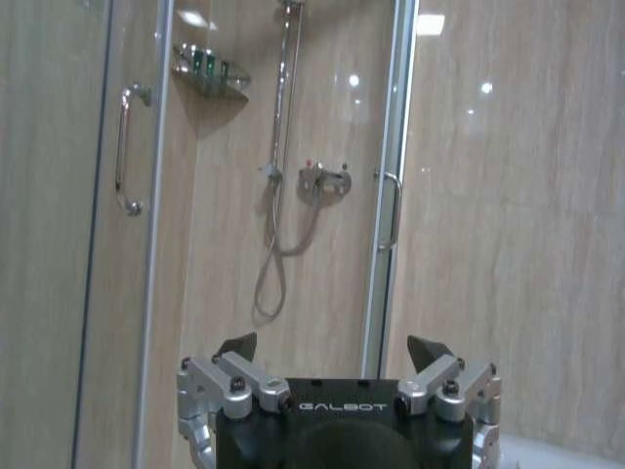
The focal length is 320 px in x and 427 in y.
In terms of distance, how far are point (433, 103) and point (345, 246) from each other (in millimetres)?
478

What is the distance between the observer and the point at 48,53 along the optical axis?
67.4cm

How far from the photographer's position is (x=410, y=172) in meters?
1.095

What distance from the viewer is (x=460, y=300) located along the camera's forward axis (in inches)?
41.93

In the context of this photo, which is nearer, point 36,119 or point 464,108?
point 36,119

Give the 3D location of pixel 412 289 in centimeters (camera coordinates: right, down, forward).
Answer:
(31.9, 14.2, 109.0)

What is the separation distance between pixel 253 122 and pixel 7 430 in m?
0.911

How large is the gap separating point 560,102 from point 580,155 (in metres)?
0.145

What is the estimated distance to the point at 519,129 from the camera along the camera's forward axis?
105.7 cm

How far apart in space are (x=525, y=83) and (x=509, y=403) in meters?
0.773

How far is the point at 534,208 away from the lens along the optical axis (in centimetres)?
104.1

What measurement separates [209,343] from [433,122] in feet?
3.289

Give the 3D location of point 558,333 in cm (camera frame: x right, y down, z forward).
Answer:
(75.7, 23.8, 101.2)

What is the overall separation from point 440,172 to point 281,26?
2.308 feet

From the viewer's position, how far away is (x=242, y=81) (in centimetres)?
118.0

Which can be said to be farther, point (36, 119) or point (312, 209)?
point (312, 209)

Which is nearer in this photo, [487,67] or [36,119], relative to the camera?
[36,119]

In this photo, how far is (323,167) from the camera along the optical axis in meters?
1.155

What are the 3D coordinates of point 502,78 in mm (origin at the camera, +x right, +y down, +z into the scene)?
(611, -388, 1069)

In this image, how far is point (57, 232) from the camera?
0.721 m

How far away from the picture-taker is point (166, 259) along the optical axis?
111.2cm
